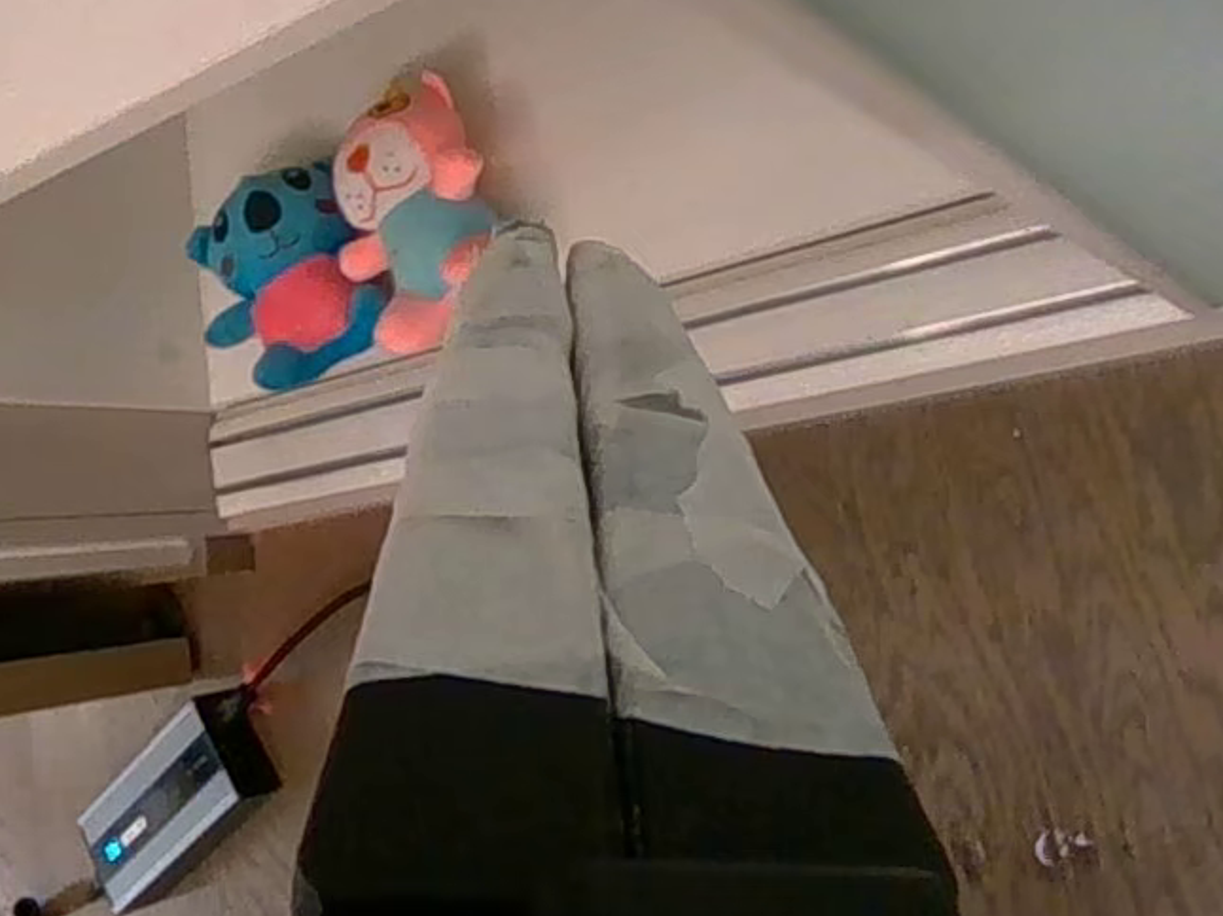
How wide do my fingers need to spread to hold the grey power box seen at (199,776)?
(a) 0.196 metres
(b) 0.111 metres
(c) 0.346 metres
b
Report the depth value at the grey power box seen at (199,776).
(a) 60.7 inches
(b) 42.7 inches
b
